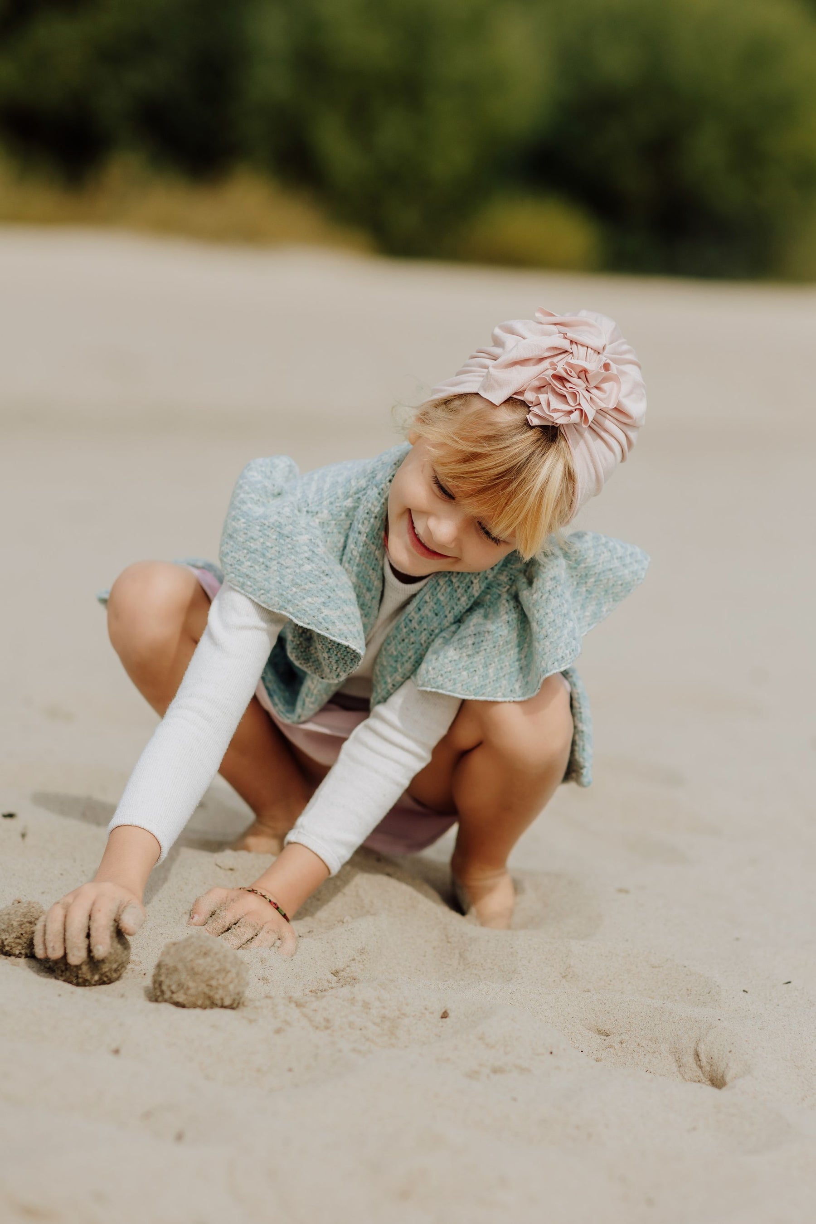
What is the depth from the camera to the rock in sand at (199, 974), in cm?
187.9
